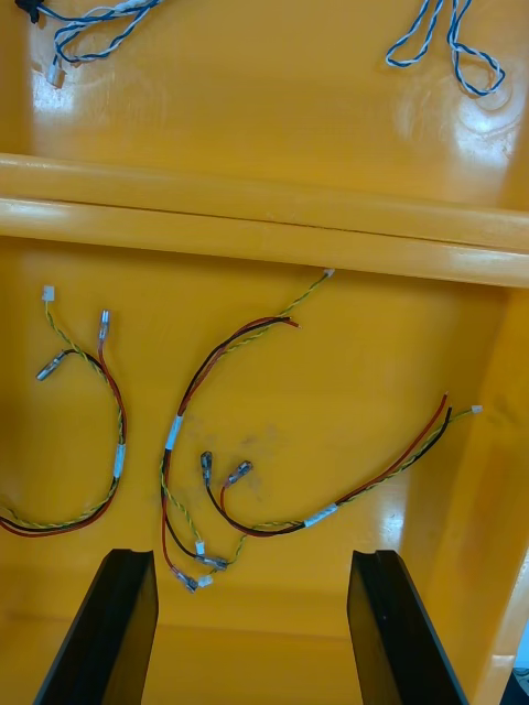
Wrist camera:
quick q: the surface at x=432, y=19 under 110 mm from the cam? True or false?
False.

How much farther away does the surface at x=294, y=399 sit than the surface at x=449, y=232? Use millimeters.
88 mm.

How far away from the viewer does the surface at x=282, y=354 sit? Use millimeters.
255 mm.

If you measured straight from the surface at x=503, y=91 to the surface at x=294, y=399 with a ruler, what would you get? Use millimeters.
195 mm.

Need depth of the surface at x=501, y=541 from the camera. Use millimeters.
237 mm.

